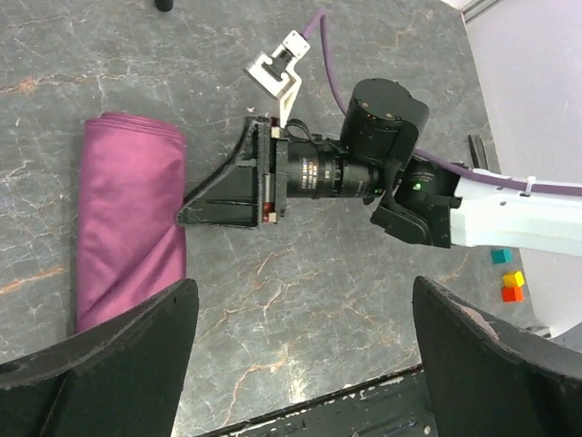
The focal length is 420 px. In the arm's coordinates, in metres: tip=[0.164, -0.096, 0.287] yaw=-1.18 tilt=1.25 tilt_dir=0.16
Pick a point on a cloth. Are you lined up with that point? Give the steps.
Cloth: at (130, 244)
Where the gripper would land if lowered straight down: (121, 329)
Offset right in the picture ≈ -0.006 m (as if seen from straight overhead; perspective puts the point's pixel right of the landing spot)
Offset up in the picture ≈ 0.072 m
Picture right, in the arm's axes = (cos(yaw), sin(yaw)) = (cos(-1.18), sin(-1.18)) = (0.381, -0.925)
Picture up, in the arm's axes = (-sin(yaw), cos(yaw)) = (0.925, 0.381)
Move = offset right · picture right + offset up · picture up = -0.006 · (0.381, -0.925) + 0.072 · (0.925, 0.381) = (0.064, 0.033) m
New position = tip + move = (0.164, -0.096) + (0.064, 0.033) = (0.228, -0.063) m
Length of the move = √(0.064² + 0.033²) = 0.072 m
Lined up (within 0.02 m)? 0.072 ≥ 0.02, so no
